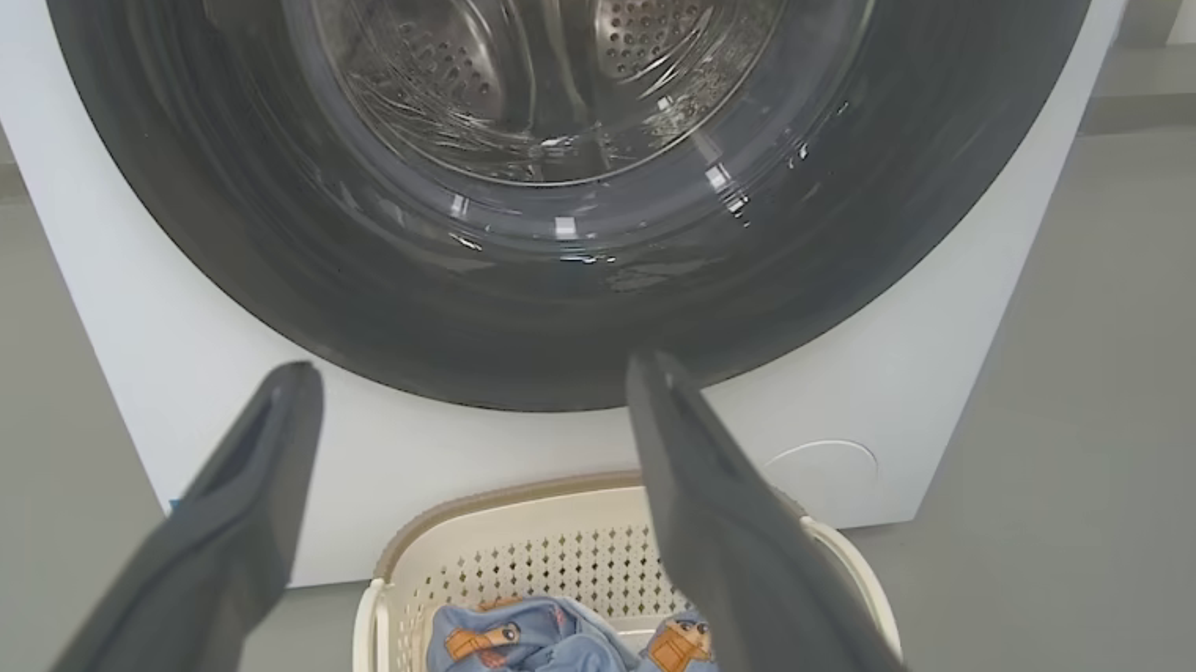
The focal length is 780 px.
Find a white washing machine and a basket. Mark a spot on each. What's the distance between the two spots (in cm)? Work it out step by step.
White washing machine: at (535, 14), depth ≈ 42.2 cm
Basket: at (542, 537), depth ≈ 54.0 cm
Offset in the image plane ≈ 32.9 cm
Depth offset = 54.0 − 42.2 = 11.8 cm
Straight-line distance = √(offset in the image plane² + depth offset²) = √(32.9² + 11.8²) = 35.0 cm
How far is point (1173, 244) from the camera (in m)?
0.992
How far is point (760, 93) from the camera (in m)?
0.442
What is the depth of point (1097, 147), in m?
1.238
